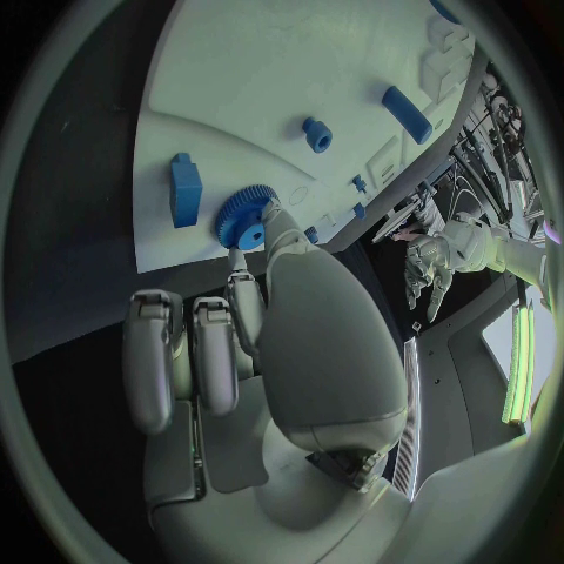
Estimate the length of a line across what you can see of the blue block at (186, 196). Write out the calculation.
Physical size ~ 3.0 cm
Endpoints: (186, 153), (186, 226)
Apparent size = 226 - 153 = 73 px
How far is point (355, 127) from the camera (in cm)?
9.4
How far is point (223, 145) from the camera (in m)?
0.072
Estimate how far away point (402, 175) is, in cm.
26.8
